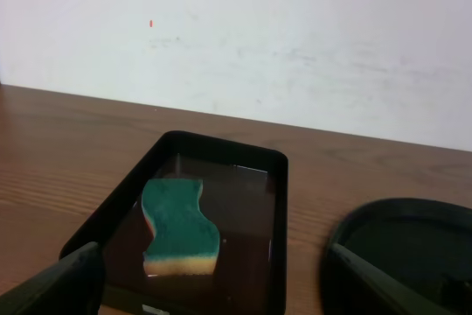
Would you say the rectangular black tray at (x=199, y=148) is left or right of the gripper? Left
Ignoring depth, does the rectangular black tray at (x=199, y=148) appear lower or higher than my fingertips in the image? Higher
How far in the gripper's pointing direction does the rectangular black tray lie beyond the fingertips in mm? 336 mm
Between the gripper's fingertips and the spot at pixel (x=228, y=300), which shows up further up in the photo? The gripper's fingertips
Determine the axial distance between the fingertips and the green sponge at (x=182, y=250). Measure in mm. 126 mm
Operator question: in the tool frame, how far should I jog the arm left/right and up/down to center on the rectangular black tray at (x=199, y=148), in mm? Left 24 mm; down 110 mm
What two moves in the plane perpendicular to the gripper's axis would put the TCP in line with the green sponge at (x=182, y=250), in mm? Left 30 mm; down 119 mm
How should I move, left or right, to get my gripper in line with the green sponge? Left
